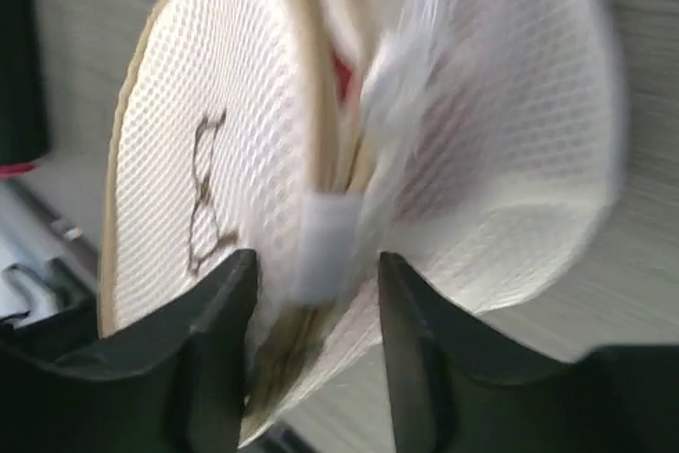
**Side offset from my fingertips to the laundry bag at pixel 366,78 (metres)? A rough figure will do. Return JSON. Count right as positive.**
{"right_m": 0.01}

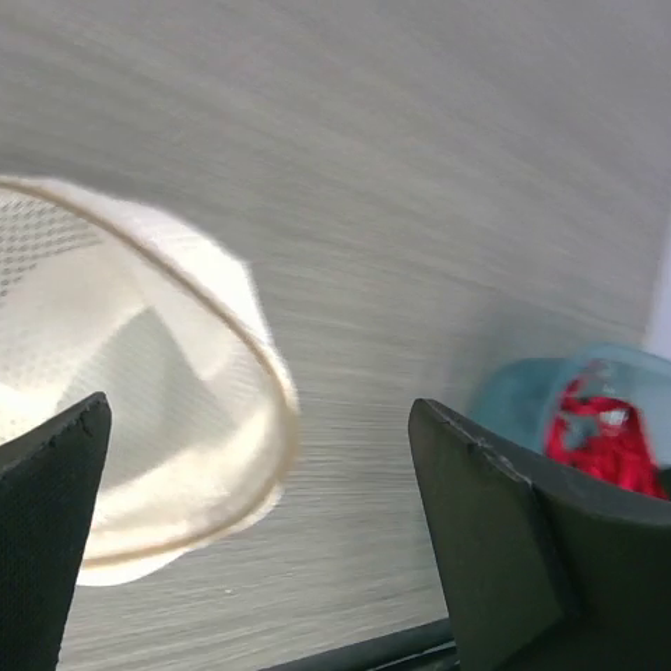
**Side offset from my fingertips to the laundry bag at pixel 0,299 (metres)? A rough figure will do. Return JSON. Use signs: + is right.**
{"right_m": -0.11}

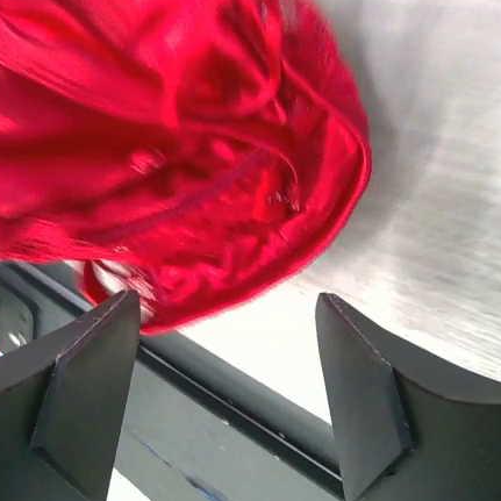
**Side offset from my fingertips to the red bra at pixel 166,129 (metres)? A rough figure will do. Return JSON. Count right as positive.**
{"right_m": -0.02}

